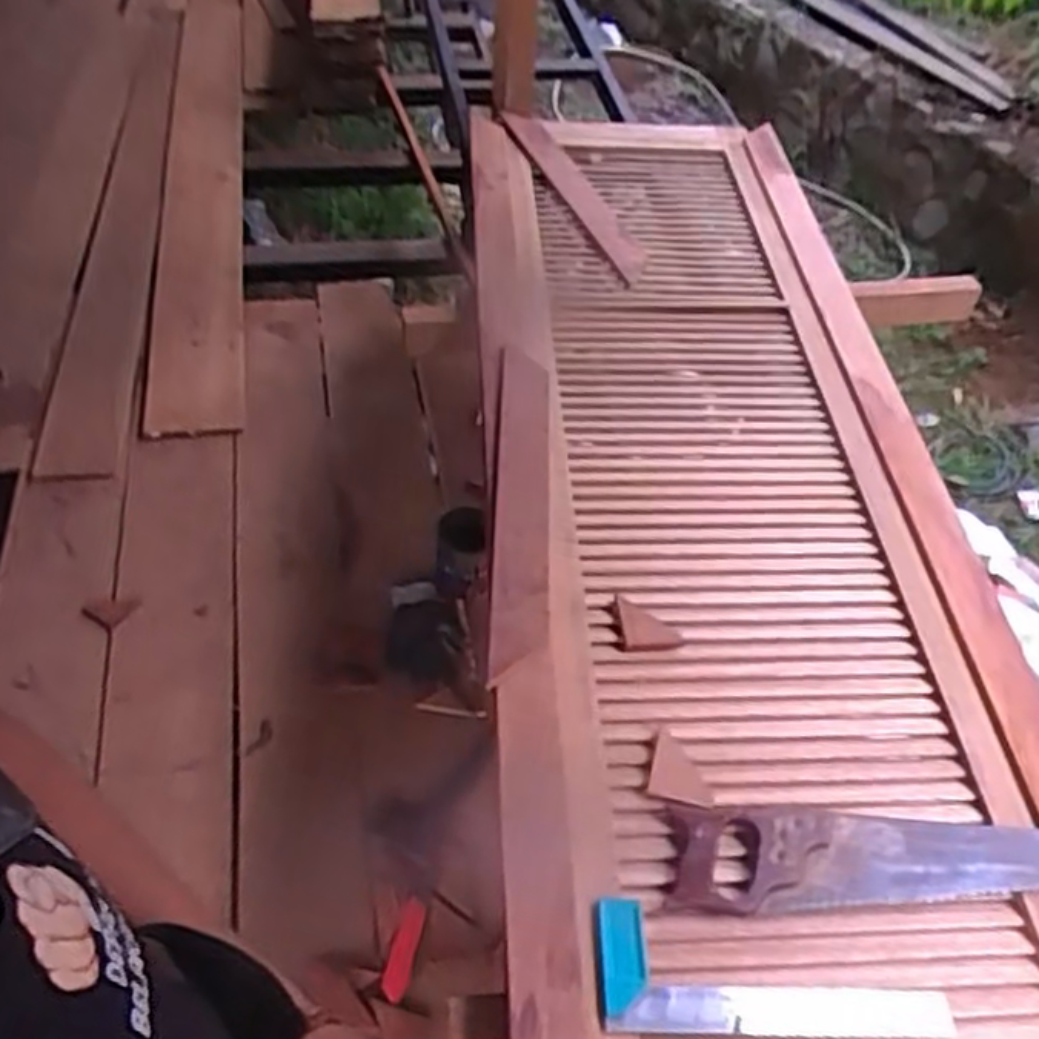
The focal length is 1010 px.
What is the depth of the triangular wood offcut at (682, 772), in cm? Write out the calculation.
Edges: (664, 728), (664, 800)
Real span ≈ 7.5 cm
Apparent span = 800 − 728 = 72 px
Depth = focal length × real span ÷ apparent span = 1010 × 7.5 ÷ 72 = 105.2 cm
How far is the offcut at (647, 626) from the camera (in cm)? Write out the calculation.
Edges: (614, 598), (683, 643)
Real span ≈ 9.5 cm
Apparent span = √((683 − 614)² + (643 − 598)²) = 82 px
Depth = focal length × real span ÷ apparent span = 1010 × 9.5 ÷ 82 = 117.0 cm
